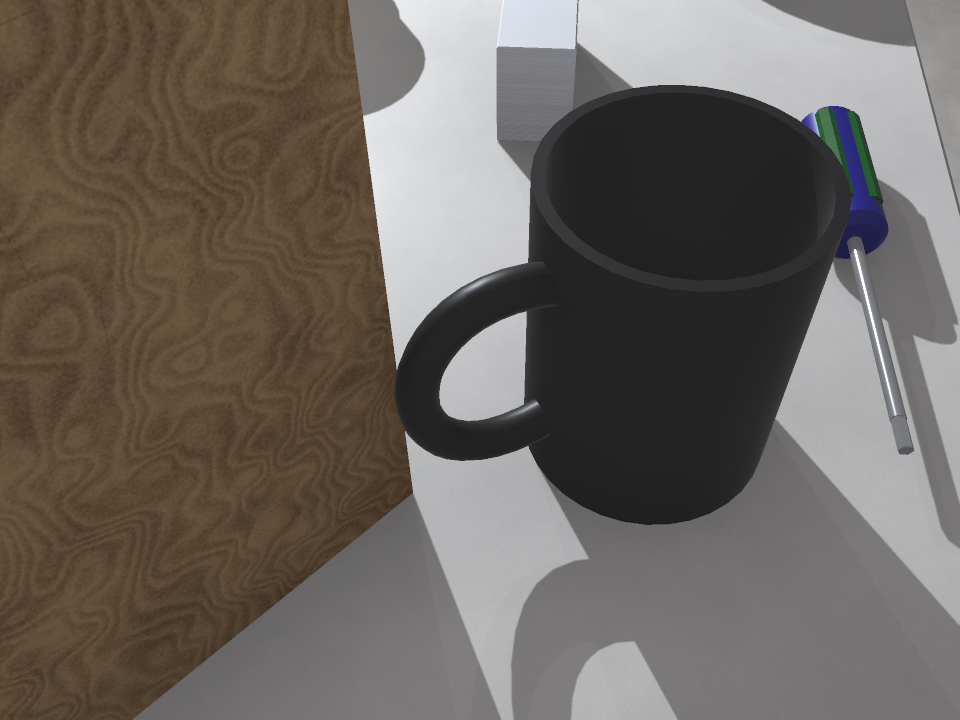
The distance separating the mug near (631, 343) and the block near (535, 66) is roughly one hundred fifty-nine millimetres.
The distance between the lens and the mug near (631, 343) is one hundred ninety-eight millimetres.
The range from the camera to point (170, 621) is two hundred eight millimetres.
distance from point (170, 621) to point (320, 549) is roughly forty-one millimetres
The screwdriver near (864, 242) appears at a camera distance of two hundred ninety-eight millimetres.
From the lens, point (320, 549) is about two hundred thirty-eight millimetres away.
